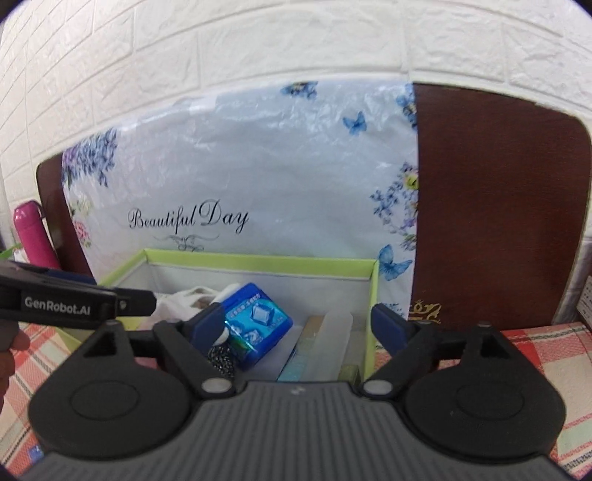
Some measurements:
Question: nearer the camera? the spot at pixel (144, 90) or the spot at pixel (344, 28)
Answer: spot at pixel (344, 28)

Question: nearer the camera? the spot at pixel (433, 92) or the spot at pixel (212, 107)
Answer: spot at pixel (433, 92)

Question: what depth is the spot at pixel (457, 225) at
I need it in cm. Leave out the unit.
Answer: 21.3

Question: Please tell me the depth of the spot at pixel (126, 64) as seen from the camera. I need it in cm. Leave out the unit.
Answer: 24.3

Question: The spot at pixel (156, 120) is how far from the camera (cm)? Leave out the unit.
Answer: 24.2

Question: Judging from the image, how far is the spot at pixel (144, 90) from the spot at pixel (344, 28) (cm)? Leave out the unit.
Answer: 23.2

